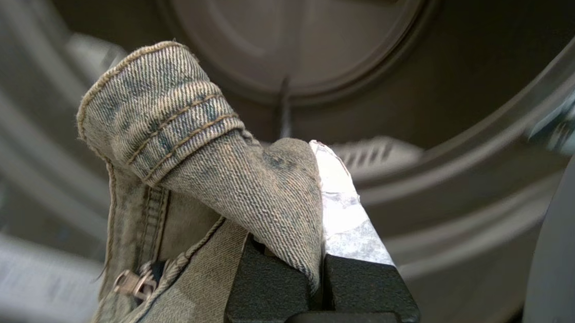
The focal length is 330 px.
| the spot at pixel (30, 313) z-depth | 30.5 cm. |
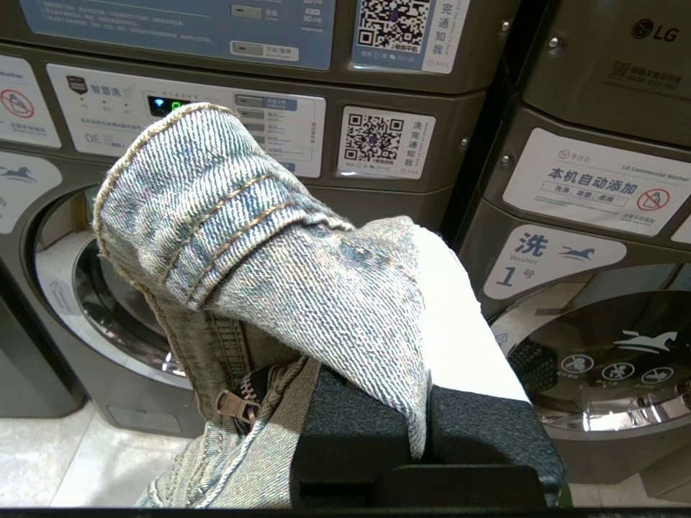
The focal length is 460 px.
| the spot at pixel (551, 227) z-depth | 57.2 cm. |
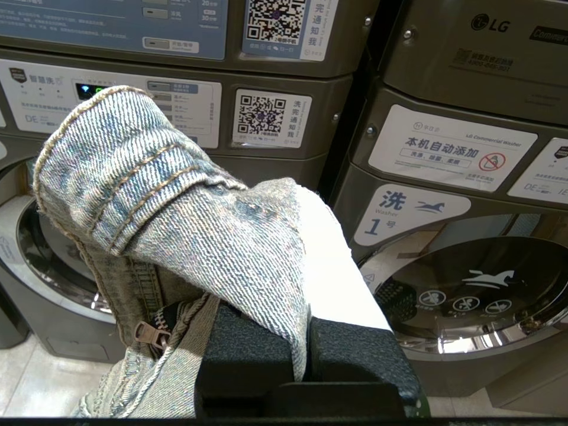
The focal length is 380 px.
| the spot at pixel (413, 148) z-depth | 54.9 cm. |
